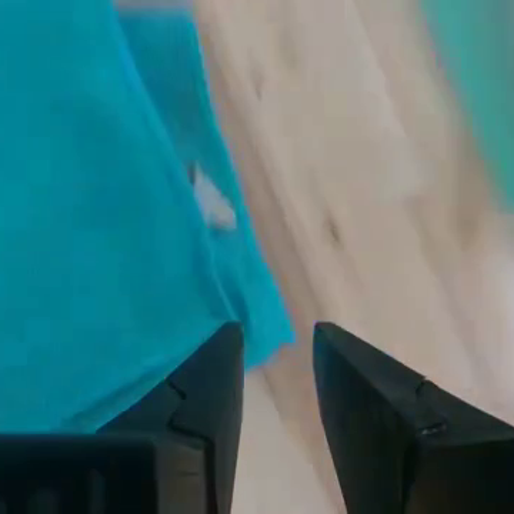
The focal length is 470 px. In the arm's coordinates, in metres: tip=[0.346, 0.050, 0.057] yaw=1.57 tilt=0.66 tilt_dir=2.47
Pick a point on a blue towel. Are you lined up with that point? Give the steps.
Blue towel: at (9, 271)
Where the gripper would land if lowered straight down: (186, 333)
Error right in the image ≈ -0.058 m
Error up in the image ≈ 0.019 m
Image right, in the arm's axes = (cos(yaw), sin(yaw)) = (cos(1.57), sin(1.57)) = (0.001, 1.000)
Image up, in the arm's axes = (-sin(yaw), cos(yaw)) = (-1.000, 0.001)
Move = error right · image right + error up · image up = -0.058 · (0.001, 1.000) + 0.019 · (-1.000, 0.001) = (-0.019, -0.058) m
Target = tip + move = (0.346, 0.050) + (-0.019, -0.058) = (0.327, -0.008) m
Length of the move = √((-0.019)² + (-0.058)²) = 0.061 m
Lined up (within 0.02 m)? 0.061 ≥ 0.02, so no
